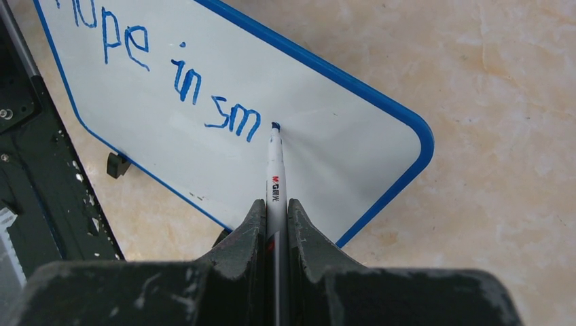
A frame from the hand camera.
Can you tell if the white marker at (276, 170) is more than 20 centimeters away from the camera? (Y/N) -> N
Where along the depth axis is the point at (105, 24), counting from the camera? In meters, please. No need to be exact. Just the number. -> 0.21
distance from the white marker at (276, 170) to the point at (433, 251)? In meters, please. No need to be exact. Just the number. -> 0.24
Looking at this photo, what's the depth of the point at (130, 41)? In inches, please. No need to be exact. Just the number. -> 8
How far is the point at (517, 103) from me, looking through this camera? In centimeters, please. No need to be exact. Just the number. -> 29
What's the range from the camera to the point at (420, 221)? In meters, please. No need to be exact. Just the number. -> 0.30
